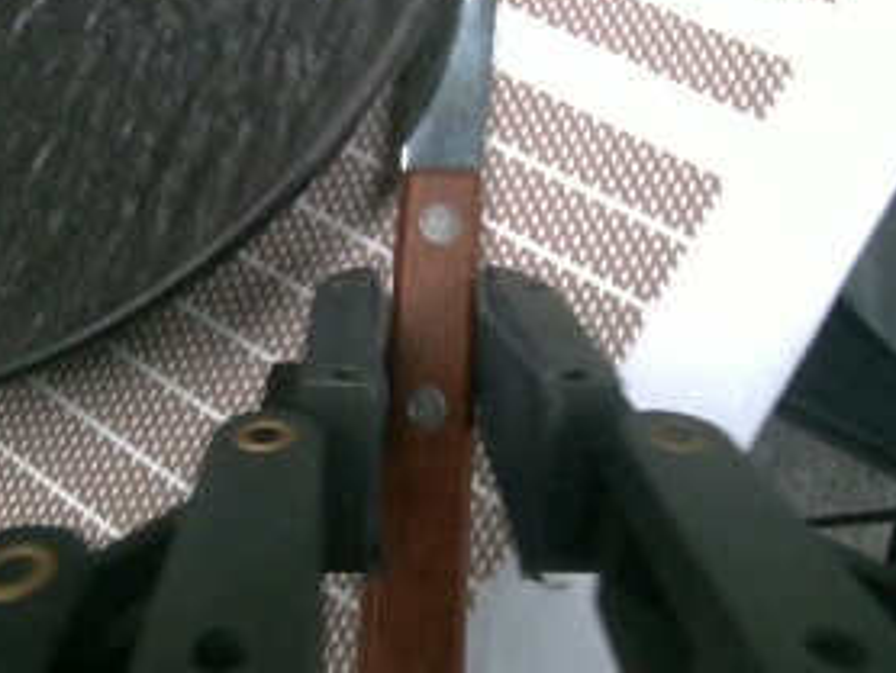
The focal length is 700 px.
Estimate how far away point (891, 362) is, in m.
0.251
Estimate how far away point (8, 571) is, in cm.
5.7
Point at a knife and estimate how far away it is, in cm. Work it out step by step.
Pixel: (417, 587)
Endpoints: (393, 284), (473, 288)
Apparent span = sqrt((473 - 393)^2 + (288 - 284)^2) = 80 px
True span ≈ 1.1 cm
Distance = focal length * true span / apparent span = 700 * 1.1 / 80 = 9.6 cm
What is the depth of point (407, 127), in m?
0.113
